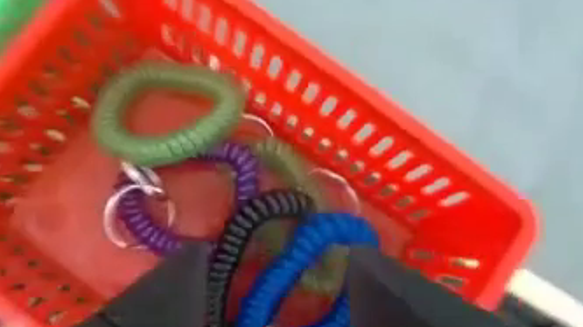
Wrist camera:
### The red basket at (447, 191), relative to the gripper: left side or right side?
right

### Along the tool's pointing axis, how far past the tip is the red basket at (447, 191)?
6.4 cm

